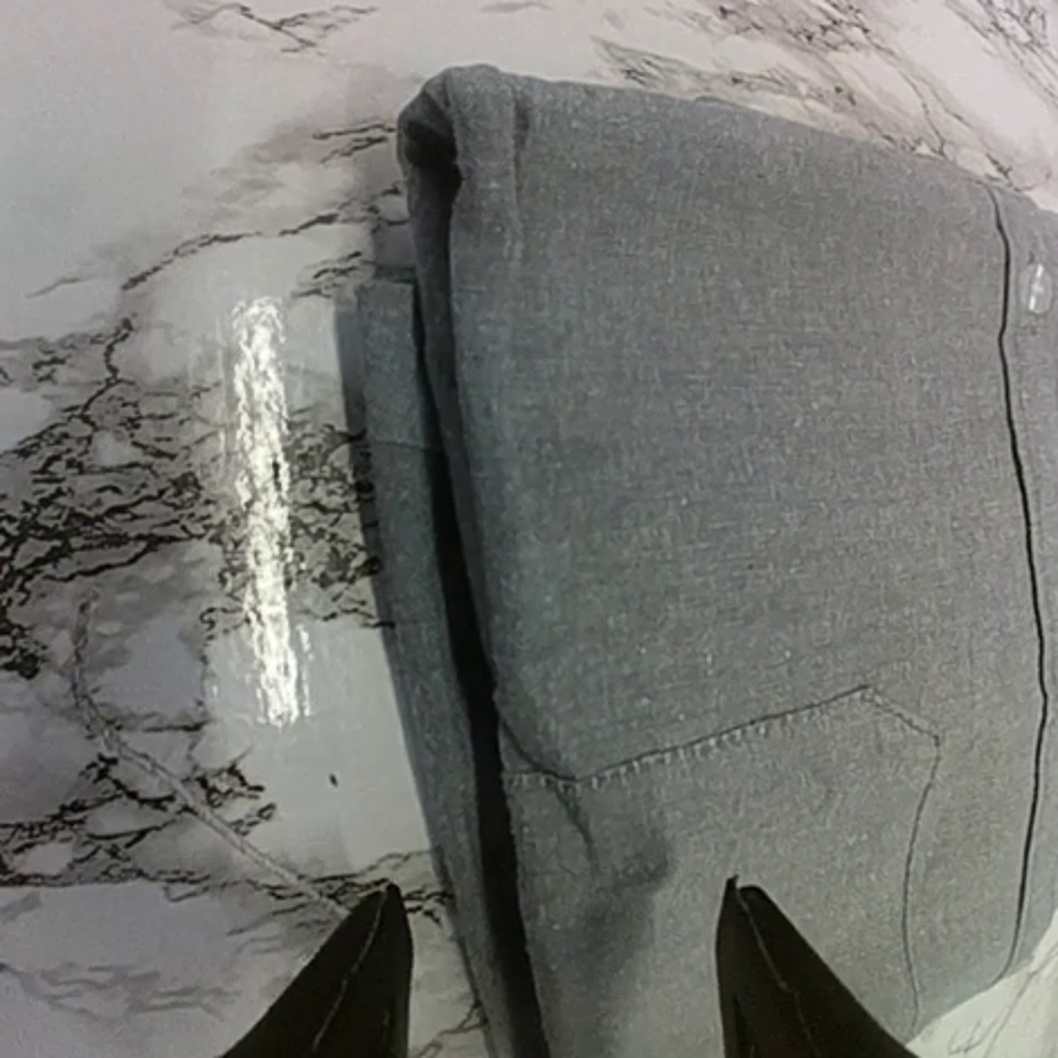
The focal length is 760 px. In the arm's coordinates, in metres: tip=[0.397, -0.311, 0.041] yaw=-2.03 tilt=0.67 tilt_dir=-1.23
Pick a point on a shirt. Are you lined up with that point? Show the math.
Shirt: at (770, 541)
Spot straight below the gripper: (513, 886)
Offset right in the image ≈ 0.044 m
Offset up in the image ≈ 0.052 m
Image right, in the arm's axes = (cos(yaw), sin(yaw)) = (cos(-2.03), sin(-2.03)) = (-0.443, -0.896)
Image up, in the arm's axes = (-sin(yaw), cos(yaw)) = (0.896, -0.443)
Move = offset right × image right + offset up × image up = 0.044 × (-0.443, -0.896) + 0.052 × (0.896, -0.443) = (0.027, -0.062) m
New position = tip + move = (0.397, -0.311) + (0.027, -0.062) = (0.424, -0.373) m
Distance to move = √(0.027² + (-0.062)²) = 0.068 m
Lined up (within 0.02 m)? 0.068 ≥ 0.02, so no
